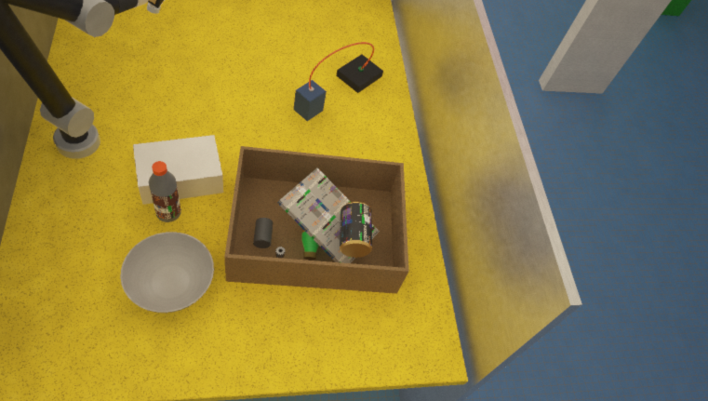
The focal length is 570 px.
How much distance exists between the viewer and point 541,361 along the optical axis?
204.3 cm

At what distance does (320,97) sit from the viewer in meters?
1.572

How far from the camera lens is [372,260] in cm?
140.1

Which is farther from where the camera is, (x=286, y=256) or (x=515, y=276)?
(x=286, y=256)

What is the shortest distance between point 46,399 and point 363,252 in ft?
2.286

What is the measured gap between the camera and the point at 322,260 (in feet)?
4.526

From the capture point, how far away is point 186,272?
1307 millimetres

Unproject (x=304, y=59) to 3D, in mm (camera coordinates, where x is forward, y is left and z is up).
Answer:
(1746, 149, 428)

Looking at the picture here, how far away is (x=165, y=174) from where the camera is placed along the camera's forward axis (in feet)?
4.098

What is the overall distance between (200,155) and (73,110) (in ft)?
0.967

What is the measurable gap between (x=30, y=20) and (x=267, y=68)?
610 mm

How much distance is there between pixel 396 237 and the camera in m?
1.388

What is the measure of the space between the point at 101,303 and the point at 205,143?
1.444ft

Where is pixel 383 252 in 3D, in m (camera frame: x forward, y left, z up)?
(1.418, -0.074, -0.129)

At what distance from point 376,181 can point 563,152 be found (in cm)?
146.5

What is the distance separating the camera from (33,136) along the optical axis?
1.444 m

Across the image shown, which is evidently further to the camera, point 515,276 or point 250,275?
point 250,275

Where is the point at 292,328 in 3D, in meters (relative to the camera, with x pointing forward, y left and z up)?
(1.278, 0.137, -0.286)

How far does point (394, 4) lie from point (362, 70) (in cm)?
40.2

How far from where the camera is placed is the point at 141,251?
1.280 metres
